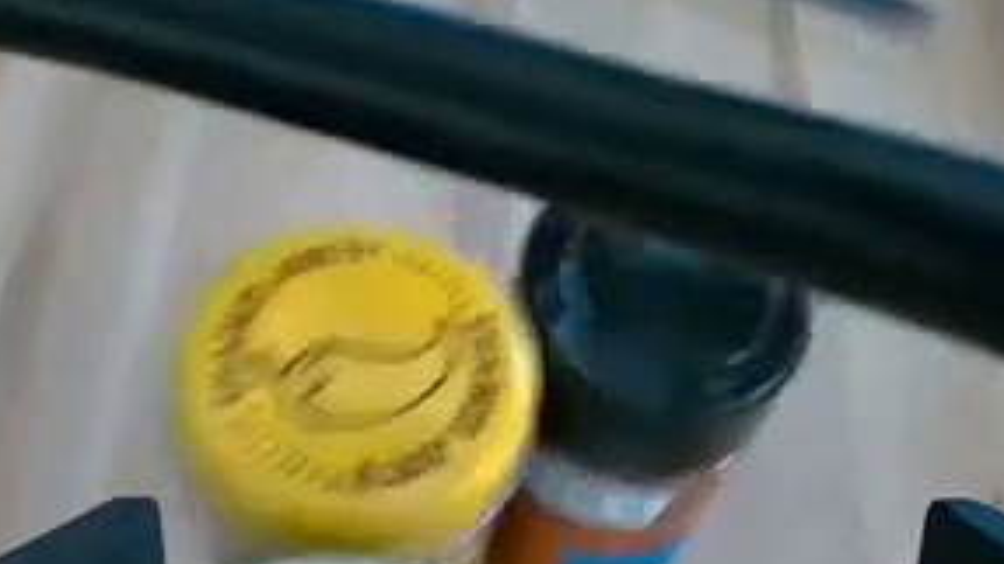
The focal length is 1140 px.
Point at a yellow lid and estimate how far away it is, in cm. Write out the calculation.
Location: (362, 348)
Edge pixels: (178, 379), (538, 397)
Size in pixels = √((538 - 178)² + (397 - 379)²) = 360 px
Actual size ≈ 4.7 cm
Depth = focal length · actual size / size in pixels = 1140 · 4.7 / 360 = 14.9 cm
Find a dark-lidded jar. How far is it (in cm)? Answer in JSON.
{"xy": [673, 331], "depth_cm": 16.3}
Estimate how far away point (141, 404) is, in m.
0.267
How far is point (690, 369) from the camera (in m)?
0.160
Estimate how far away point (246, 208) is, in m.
0.301
